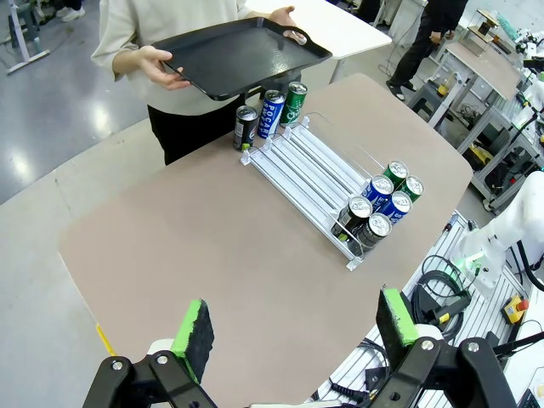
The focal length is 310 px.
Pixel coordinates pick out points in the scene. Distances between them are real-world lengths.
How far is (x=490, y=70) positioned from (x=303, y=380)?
237.7 cm

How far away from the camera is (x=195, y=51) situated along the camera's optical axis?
66.4 centimetres

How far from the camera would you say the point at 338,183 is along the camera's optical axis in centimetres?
78.0

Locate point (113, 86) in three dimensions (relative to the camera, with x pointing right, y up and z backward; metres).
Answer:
(-1.240, 0.950, -2.065)

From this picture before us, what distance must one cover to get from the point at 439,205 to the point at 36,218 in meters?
1.959

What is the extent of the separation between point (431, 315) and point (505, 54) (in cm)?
319.9

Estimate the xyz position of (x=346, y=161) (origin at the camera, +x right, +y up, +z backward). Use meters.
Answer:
(0.208, 0.129, -0.835)

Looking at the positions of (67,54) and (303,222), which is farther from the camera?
(67,54)

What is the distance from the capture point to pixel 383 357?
712 millimetres

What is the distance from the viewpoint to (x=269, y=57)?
0.704 metres

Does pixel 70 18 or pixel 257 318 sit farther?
pixel 70 18

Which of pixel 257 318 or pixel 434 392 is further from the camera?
pixel 434 392

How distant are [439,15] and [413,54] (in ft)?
1.549

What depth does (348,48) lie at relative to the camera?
1226 millimetres

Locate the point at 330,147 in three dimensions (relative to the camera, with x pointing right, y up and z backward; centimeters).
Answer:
(16.5, 16.9, -84.7)

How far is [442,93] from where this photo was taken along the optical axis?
2.229 meters

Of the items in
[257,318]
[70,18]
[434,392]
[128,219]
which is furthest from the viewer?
[70,18]

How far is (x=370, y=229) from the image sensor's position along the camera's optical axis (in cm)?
59.0

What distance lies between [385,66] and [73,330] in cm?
358.3

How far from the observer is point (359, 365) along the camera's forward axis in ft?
2.284

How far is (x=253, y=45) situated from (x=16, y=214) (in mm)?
1690

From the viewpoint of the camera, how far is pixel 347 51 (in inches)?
47.56

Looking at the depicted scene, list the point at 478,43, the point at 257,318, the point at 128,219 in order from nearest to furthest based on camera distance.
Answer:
the point at 257,318 < the point at 128,219 < the point at 478,43
